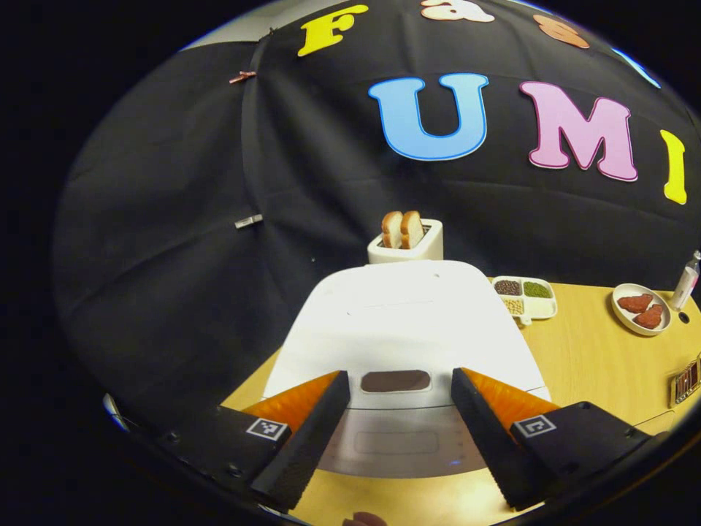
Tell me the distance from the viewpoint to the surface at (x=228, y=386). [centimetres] 74.6 cm.
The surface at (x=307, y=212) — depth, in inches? 30.8 in.
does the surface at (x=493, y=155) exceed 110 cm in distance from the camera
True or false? False.
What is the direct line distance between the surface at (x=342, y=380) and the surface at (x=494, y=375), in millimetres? 114 mm.
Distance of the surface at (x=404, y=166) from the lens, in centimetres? 56.6 cm.
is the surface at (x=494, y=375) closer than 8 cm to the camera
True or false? False.
